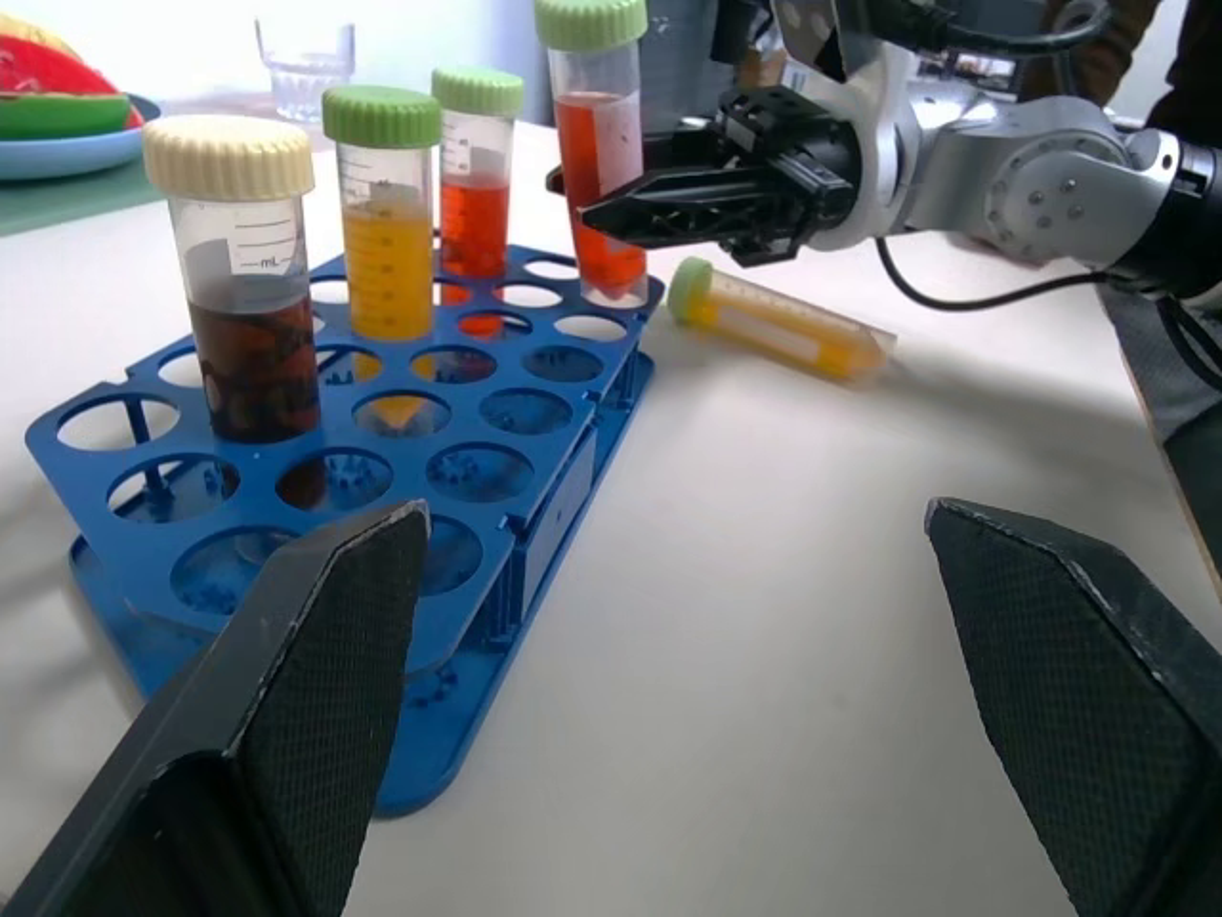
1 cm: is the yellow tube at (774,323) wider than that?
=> yes
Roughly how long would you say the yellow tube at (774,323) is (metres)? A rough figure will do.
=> 0.12 m, roughly.
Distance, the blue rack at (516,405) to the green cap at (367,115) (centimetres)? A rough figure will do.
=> Best guess: 10 cm.
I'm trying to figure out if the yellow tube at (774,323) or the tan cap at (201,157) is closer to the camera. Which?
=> The tan cap, it seems.
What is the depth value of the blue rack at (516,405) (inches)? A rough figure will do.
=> Roughly 10 in from the viewpoint.
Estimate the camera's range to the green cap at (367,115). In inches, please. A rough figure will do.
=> Roughly 9 in from the viewpoint.
